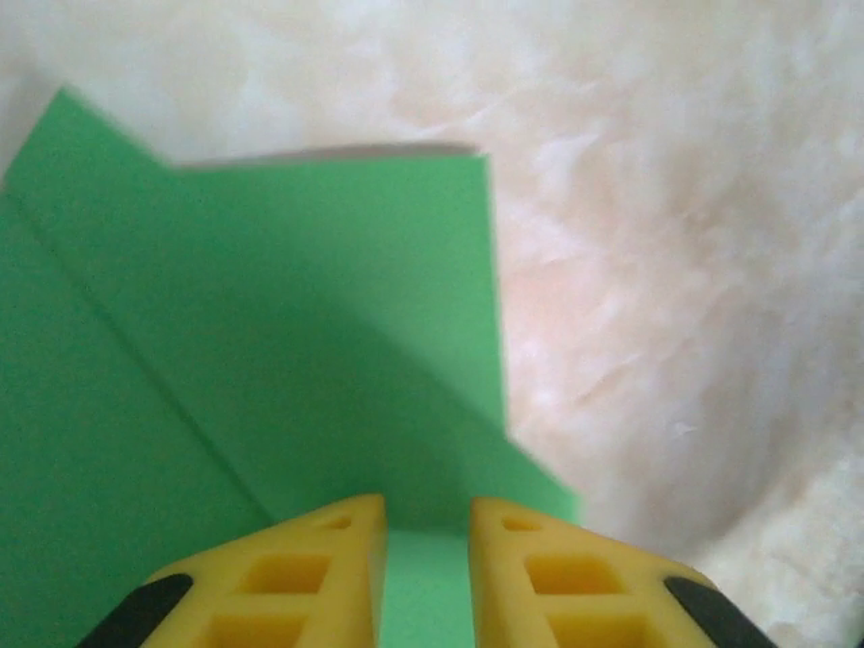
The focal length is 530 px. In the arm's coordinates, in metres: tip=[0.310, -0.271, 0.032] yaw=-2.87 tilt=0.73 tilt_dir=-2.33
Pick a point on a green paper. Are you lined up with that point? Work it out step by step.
Green paper: at (304, 307)
Going straight down, the gripper lands at: (386, 497)
Offset right in the picture ≈ -0.016 m
Offset up in the picture ≈ 0.039 m
Picture right, in the arm's axes = (cos(yaw), sin(yaw)) = (cos(-2.87), sin(-2.87)) = (-0.963, -0.268)
Picture up, in the arm's axes = (-sin(yaw), cos(yaw)) = (0.268, -0.963)
Move = offset right × picture right + offset up × picture up = -0.016 × (-0.963, -0.268) + 0.039 × (0.268, -0.963) = (0.026, -0.033) m
Target = tip + move = (0.310, -0.271) + (0.026, -0.033) = (0.336, -0.304) m
Distance to move = √(0.026² + (-0.033)²) = 0.042 m
Lined up (within 0.02 m)? 0.042 ≥ 0.02, so no
